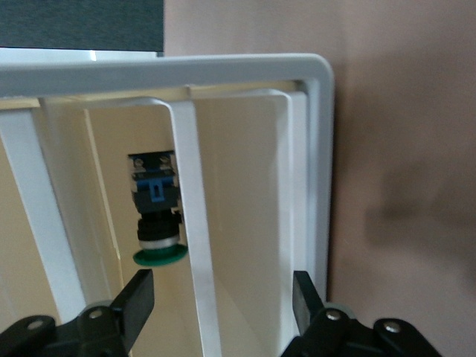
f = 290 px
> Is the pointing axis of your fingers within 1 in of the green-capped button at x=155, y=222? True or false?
false
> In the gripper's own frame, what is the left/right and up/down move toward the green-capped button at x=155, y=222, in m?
Left 0.047 m, up 0.032 m.
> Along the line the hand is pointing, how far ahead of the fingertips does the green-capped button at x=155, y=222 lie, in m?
Approximately 0.034 m.
